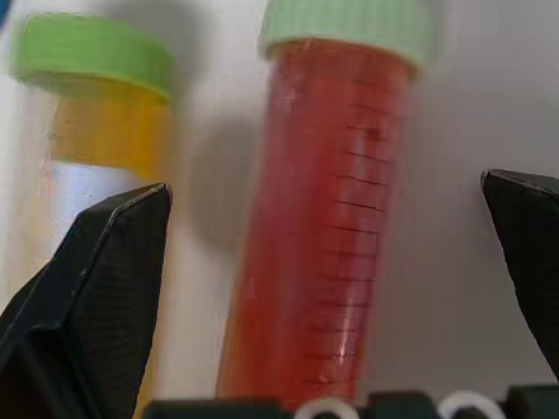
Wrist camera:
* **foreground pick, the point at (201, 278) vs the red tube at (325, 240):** red tube at (325, 240)
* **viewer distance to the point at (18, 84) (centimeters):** 12
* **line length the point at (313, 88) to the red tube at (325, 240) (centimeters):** 3
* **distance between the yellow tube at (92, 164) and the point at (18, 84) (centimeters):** 4
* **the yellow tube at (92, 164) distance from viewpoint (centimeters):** 10
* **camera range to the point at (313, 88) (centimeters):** 9
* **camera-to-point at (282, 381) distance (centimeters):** 9
